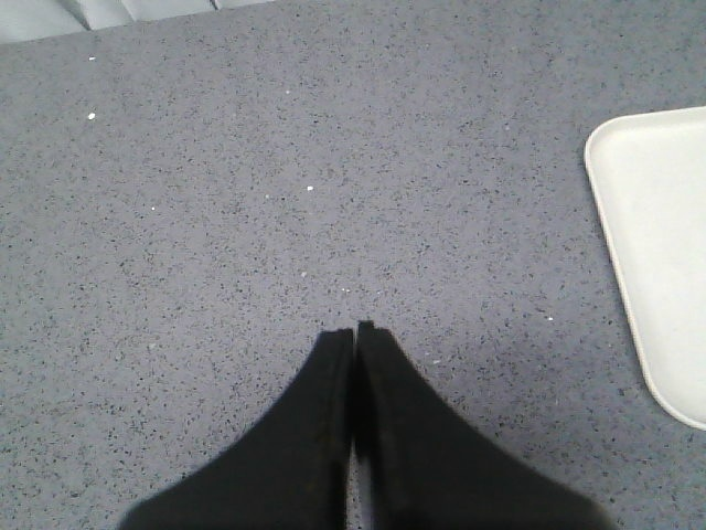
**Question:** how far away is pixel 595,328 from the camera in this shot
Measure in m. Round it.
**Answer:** Roughly 0.35 m.

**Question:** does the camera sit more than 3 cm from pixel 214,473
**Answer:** Yes

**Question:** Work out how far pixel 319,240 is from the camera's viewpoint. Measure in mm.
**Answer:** About 411 mm from the camera.

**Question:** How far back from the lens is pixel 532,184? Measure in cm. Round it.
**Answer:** It's about 40 cm away.

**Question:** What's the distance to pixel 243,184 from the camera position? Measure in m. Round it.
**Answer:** Its depth is about 0.45 m.

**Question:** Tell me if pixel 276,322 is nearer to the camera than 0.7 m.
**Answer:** Yes

